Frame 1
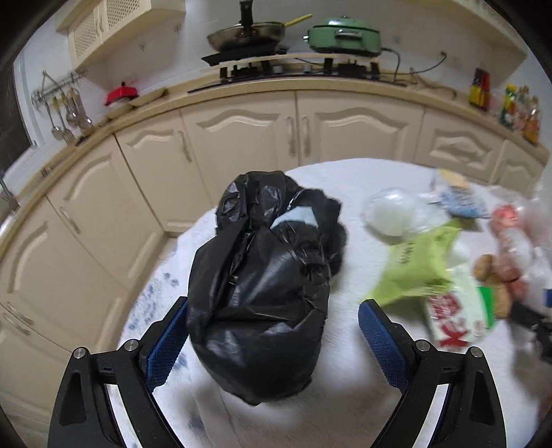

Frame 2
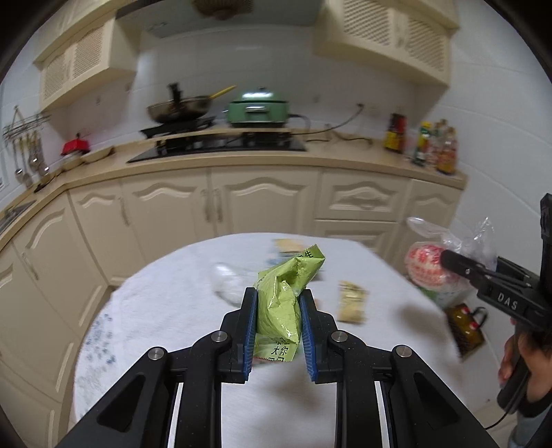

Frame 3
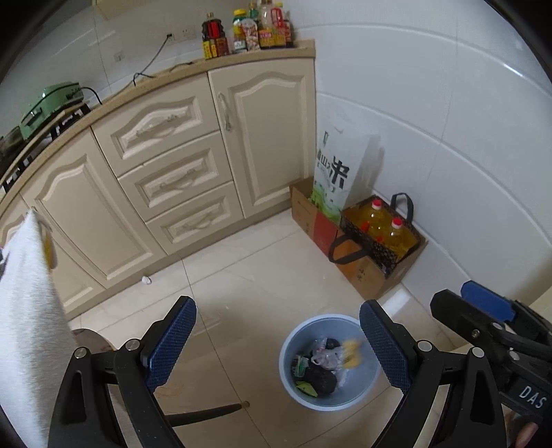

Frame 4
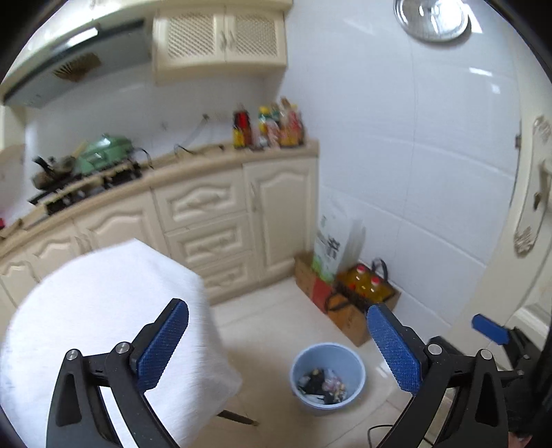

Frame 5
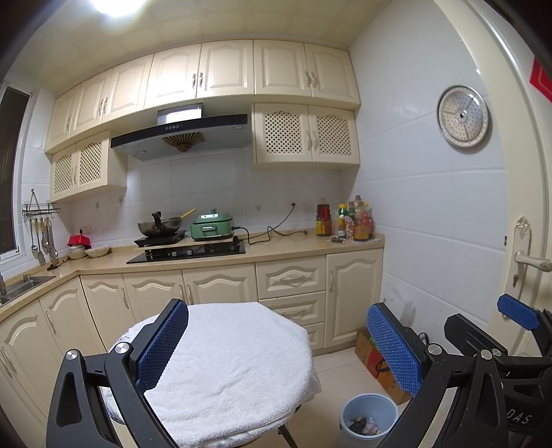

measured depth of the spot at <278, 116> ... 132.7 centimeters.
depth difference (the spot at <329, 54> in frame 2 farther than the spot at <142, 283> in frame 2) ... 51.9 centimeters.
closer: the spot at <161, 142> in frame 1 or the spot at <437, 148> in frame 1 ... The spot at <437, 148> in frame 1.
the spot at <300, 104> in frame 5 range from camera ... 133.3 centimeters.
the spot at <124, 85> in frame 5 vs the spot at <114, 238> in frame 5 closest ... The spot at <124, 85> in frame 5.
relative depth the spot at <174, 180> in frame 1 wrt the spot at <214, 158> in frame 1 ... 13.5 centimeters.
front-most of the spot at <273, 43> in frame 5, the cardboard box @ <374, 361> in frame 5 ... The cardboard box @ <374, 361> in frame 5.
